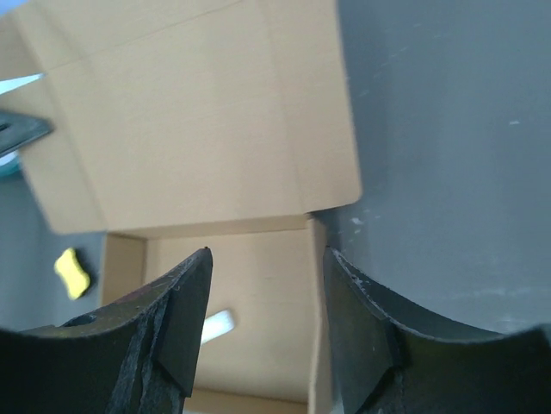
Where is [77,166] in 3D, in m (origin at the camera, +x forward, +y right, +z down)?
(0.373, -0.220, -0.049)

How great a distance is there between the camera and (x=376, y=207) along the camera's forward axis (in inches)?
13.71

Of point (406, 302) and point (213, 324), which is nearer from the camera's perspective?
point (406, 302)

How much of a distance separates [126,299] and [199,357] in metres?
0.346

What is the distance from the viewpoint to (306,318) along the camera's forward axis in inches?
14.01

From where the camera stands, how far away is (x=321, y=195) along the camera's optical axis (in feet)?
0.915

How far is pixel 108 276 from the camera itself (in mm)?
402

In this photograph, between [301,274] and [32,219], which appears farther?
[32,219]

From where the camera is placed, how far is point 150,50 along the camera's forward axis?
0.953 ft

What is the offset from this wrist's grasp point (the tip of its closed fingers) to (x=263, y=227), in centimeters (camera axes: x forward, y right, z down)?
(21.9, -1.0, -0.1)

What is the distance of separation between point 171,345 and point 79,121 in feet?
1.105

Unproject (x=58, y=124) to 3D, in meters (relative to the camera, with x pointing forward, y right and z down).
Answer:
(0.358, -0.232, -0.091)

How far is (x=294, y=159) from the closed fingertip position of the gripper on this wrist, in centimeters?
13.9

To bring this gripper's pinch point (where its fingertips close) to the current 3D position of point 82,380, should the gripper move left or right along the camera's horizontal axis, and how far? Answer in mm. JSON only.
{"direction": "left", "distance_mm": 27}

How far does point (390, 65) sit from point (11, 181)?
2.161 ft

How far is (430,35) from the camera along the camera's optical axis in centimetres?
35.6

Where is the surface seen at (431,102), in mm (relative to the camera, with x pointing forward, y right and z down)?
(344, 161, -111)

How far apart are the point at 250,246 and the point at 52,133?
25.2 centimetres

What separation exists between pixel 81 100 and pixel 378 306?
1.184 feet

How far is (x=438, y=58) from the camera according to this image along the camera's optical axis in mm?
349

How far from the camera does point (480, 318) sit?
29.7 centimetres

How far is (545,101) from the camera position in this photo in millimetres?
305

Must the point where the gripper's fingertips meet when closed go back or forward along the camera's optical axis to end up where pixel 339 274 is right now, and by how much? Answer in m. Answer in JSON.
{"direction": "back", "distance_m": 0.031}

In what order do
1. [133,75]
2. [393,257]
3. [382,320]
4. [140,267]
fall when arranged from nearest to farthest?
[382,320], [133,75], [393,257], [140,267]

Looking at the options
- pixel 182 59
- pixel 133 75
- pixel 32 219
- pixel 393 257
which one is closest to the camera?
pixel 182 59

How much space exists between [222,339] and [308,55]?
1.023 ft

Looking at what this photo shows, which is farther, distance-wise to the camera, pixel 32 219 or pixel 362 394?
pixel 32 219
